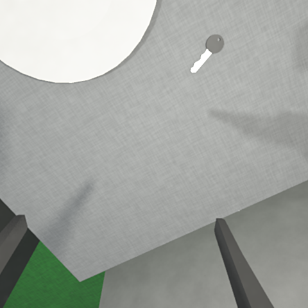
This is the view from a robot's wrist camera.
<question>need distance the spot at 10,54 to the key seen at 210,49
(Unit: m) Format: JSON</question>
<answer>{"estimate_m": 0.26}</answer>
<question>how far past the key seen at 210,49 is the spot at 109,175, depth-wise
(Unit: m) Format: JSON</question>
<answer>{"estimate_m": 0.07}</answer>
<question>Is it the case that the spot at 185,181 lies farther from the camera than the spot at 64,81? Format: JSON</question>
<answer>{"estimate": true}</answer>
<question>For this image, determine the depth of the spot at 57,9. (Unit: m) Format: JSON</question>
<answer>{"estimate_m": 0.30}</answer>
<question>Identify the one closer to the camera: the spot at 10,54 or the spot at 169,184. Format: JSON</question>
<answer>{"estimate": "spot at 10,54"}</answer>
